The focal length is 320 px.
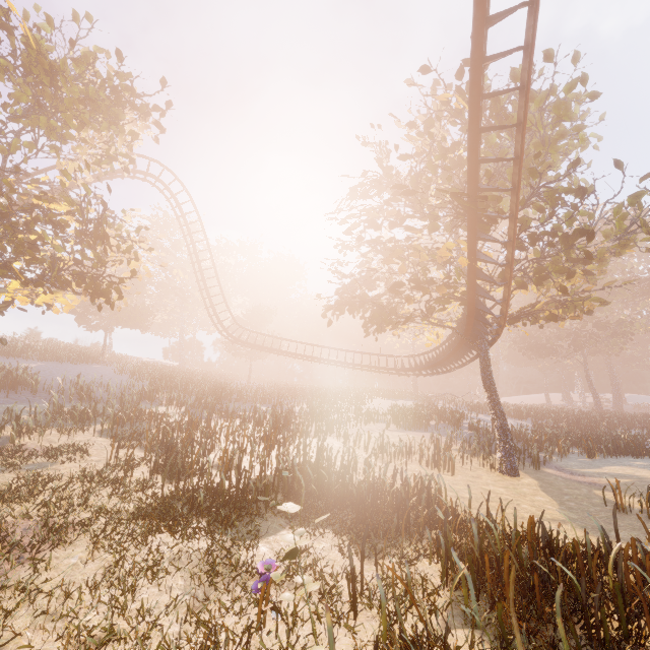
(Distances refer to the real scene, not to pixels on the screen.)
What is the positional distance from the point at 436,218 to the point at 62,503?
15.3m

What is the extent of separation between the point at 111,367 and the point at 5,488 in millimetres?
33201

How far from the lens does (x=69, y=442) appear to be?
44.1 feet

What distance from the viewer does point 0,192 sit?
31.8ft

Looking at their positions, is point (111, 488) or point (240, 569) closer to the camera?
point (240, 569)

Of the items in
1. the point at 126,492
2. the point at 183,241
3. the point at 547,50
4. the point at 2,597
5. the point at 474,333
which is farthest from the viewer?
the point at 183,241

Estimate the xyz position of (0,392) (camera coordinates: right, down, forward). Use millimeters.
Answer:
(-18861, 3926, 18891)

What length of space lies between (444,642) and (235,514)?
6048 millimetres

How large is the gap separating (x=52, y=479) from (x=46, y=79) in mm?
13298

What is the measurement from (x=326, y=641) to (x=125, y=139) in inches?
703

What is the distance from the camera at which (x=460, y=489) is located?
40.9 feet

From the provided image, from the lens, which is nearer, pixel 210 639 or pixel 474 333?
pixel 210 639

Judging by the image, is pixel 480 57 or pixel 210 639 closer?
pixel 210 639

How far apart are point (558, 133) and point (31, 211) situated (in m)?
20.6

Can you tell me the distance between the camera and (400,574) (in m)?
6.72

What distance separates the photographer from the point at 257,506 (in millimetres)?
9070

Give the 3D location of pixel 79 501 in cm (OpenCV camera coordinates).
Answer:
(-624, 449, 827)

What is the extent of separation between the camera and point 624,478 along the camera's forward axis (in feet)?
49.7

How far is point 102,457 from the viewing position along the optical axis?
40.2 ft

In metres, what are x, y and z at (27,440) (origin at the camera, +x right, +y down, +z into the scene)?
(-11.88, 4.61, 13.00)

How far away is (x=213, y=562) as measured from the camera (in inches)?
270

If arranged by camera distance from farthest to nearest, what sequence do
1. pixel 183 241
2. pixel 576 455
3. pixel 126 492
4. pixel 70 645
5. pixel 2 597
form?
pixel 183 241
pixel 576 455
pixel 126 492
pixel 2 597
pixel 70 645

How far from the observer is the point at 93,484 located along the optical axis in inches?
388
